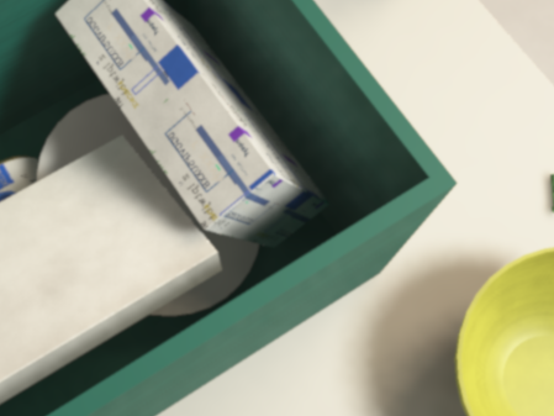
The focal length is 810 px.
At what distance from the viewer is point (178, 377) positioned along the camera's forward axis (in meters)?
0.52

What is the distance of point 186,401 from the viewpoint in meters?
0.65

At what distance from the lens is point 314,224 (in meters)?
0.71

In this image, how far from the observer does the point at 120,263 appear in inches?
20.78

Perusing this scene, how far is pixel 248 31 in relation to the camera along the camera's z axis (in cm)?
62.6

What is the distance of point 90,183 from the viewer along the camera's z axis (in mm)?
576

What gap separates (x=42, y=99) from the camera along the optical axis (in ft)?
2.31

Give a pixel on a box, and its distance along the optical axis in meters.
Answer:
(52, 274), 0.527 meters

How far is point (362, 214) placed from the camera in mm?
627
